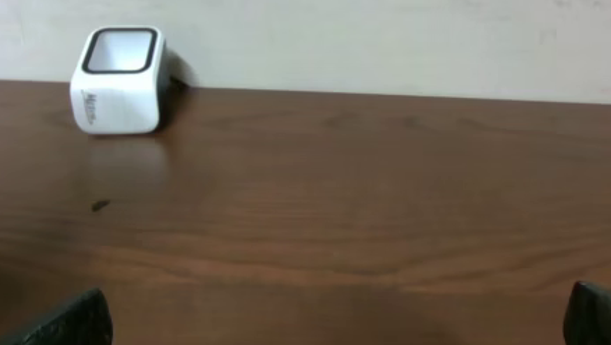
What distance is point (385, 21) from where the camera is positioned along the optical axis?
552mm

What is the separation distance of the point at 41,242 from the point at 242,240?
0.153 meters

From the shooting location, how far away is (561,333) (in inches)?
11.29

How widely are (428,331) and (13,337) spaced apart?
260 mm

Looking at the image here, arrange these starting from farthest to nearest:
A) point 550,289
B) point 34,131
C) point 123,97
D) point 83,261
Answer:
1. point 34,131
2. point 123,97
3. point 83,261
4. point 550,289

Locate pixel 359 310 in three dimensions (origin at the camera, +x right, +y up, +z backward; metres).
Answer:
(0.036, -0.092, -0.305)

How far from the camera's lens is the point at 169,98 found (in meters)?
0.589

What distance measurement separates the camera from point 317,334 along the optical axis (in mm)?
289

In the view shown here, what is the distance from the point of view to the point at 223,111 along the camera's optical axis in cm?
55.8

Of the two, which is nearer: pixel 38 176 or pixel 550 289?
pixel 550 289

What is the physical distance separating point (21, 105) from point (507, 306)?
57.6cm

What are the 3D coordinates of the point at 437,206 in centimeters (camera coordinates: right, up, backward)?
(11.8, -3.0, -40.0)

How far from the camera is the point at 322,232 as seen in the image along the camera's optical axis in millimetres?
371

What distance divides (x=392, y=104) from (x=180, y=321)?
1.279 ft

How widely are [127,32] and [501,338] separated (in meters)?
0.488

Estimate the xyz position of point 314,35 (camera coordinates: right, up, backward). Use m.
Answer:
(0.012, 0.173, -0.569)

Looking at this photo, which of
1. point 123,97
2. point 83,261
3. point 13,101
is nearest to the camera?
point 83,261

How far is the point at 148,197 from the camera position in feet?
1.339

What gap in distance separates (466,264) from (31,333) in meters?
0.315

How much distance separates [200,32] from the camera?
0.577 meters

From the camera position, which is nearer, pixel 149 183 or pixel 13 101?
pixel 149 183

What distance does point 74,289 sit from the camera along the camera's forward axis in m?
0.320

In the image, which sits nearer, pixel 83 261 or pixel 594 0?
pixel 83 261
